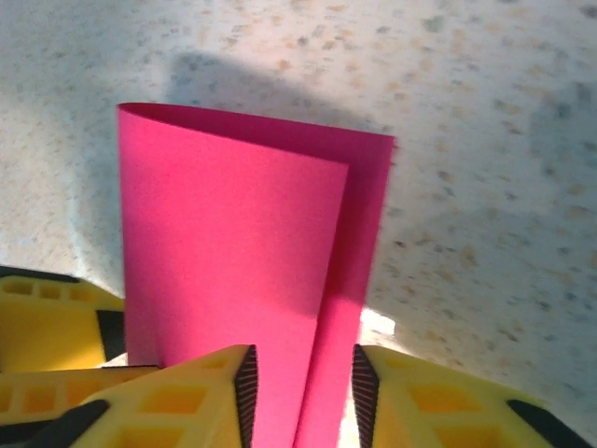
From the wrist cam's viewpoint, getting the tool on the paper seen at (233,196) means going up.
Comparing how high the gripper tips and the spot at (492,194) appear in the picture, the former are lower.
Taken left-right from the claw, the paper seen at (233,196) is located 2.1 cm to the left.
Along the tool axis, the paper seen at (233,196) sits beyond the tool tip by 3.2 cm.
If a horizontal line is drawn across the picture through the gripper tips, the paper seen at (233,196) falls above it.
